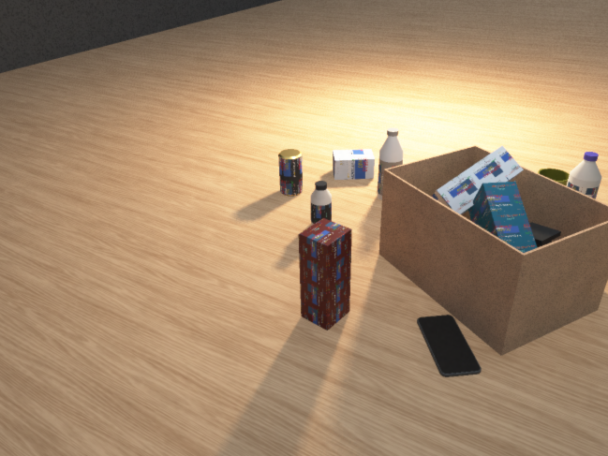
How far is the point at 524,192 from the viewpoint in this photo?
1.159m

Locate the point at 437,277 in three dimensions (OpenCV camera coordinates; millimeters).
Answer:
(270, 100, 1084)

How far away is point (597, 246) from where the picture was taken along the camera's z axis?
964mm

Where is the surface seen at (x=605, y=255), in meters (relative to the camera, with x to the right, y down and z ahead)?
(0.554, 0.050, 0.993)

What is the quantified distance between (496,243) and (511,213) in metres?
0.090

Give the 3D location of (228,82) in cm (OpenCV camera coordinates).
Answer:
(-36.6, -70.0, 254.1)

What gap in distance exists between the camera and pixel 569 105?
2137mm

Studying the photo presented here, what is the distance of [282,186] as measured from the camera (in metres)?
1.518

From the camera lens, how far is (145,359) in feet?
3.232

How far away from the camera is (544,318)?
993mm

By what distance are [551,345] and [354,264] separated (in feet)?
1.421

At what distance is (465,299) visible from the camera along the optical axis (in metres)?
1.026

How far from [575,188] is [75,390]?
1190 mm

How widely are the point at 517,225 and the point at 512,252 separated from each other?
9.3 centimetres

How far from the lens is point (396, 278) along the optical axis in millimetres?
1182

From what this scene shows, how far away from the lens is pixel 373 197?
151.1cm

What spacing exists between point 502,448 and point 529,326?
249mm

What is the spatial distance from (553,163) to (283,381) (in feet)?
3.925
